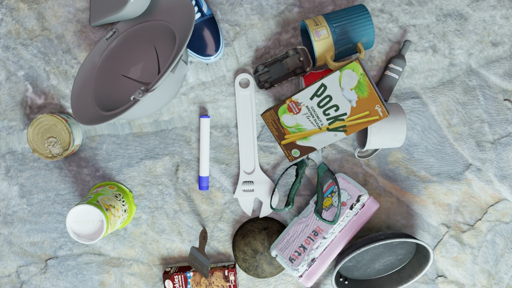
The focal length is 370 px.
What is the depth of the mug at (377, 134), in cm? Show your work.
Edge pixels: (355, 156), (403, 109)
Actual size across the view: about 12.2 cm
Size in the image = sqrt((403 - 355)^2 + (156 - 109)^2) = 67 px
Depth = focal length * actual size / size in the image = 370 * 12.2 / 67 = 67.4 cm
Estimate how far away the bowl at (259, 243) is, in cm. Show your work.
Edge pixels: (261, 217), (261, 278)
Actual size across the view: about 11.7 cm
Size in the image = 278 - 217 = 61 px
Depth = focal length * actual size / size in the image = 370 * 11.7 / 61 = 71.0 cm
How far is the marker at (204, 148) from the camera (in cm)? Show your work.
Edge pixels: (205, 115), (203, 190)
Actual size across the view: about 14.3 cm
Size in the image = sqrt((205 - 203)^2 + (190 - 115)^2) = 75 px
Depth = focal length * actual size / size in the image = 370 * 14.3 / 75 = 70.5 cm
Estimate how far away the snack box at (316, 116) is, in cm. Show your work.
Edge pixels: (276, 140), (375, 86)
Actual size across the view: about 19.0 cm
Size in the image = sqrt((375 - 276)^2 + (140 - 86)^2) = 113 px
Depth = focal length * actual size / size in the image = 370 * 19.0 / 113 = 62.2 cm
